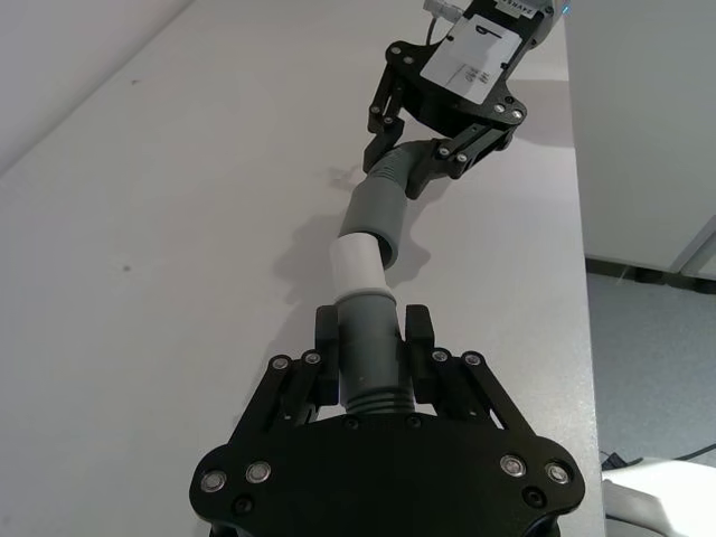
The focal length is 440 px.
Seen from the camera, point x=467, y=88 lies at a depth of 10.1in.
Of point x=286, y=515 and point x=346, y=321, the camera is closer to point x=286, y=515.
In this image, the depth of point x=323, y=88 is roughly 20.8in.
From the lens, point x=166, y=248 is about 13.5in away.
